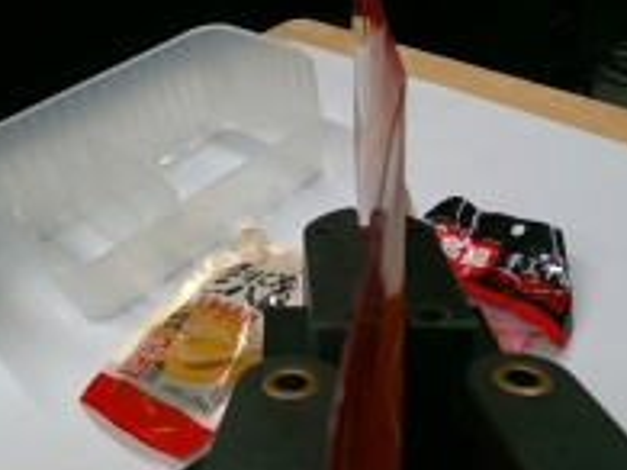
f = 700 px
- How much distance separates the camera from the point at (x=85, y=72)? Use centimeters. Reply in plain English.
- The point at (x=85, y=72) lies at roughly 146 cm from the camera.
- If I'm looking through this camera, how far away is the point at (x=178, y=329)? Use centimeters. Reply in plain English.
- Along the camera's viewing axis, the point at (x=178, y=329) is 41 cm out.
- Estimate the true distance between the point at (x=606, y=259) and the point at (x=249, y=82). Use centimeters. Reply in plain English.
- The estimated distance from the point at (x=249, y=82) to the point at (x=606, y=259) is 30 cm.
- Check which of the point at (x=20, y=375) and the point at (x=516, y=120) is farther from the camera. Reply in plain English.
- Of the point at (x=20, y=375) and the point at (x=516, y=120), the one sitting further away is the point at (x=516, y=120).
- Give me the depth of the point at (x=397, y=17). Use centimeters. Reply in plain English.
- Measured from the camera, the point at (x=397, y=17) is 176 cm away.
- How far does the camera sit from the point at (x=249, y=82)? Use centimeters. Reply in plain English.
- The distance between the lens and the point at (x=249, y=82) is 56 cm.
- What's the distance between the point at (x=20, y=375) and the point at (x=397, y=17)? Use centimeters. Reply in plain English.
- Measured point to point, the point at (x=20, y=375) and the point at (x=397, y=17) are 153 cm apart.
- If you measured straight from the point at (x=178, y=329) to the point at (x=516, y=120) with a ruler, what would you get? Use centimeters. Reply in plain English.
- distance from the point at (x=178, y=329) to the point at (x=516, y=120) is roughly 32 cm
